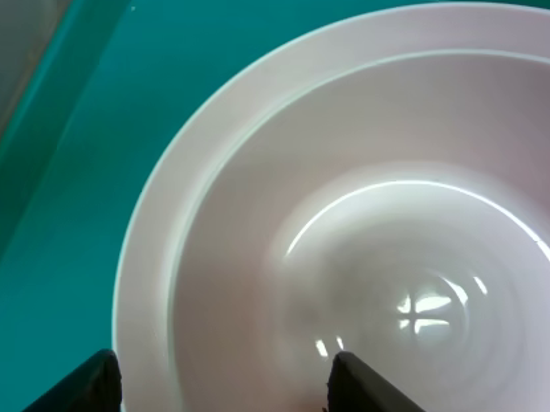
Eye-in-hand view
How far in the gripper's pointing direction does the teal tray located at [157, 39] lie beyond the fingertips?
Around 5.3 inches to go.
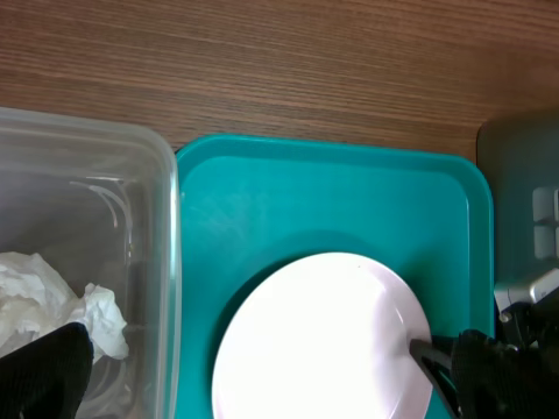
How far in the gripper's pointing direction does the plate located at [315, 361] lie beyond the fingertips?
Around 5.8 inches to go.
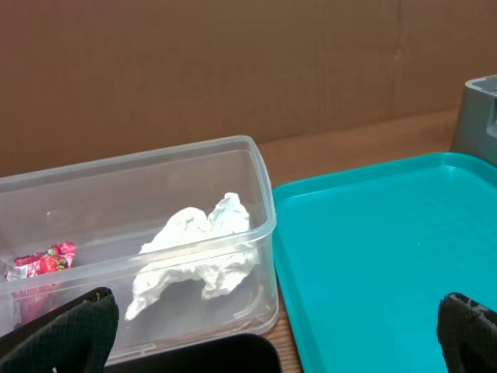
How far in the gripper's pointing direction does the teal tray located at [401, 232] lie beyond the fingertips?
Around 9.3 inches to go.
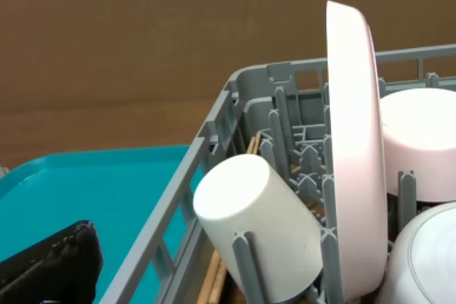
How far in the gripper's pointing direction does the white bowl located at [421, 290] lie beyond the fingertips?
Around 1.9 inches to go.
